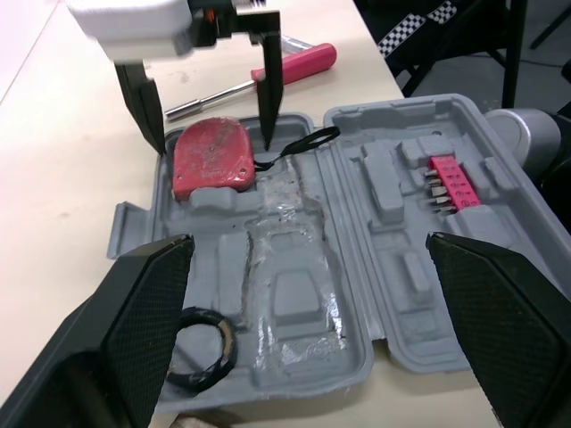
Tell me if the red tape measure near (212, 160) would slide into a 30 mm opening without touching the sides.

no

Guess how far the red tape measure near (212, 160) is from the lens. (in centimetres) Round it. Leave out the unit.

26

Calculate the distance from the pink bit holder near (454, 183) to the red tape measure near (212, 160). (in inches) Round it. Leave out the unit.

7

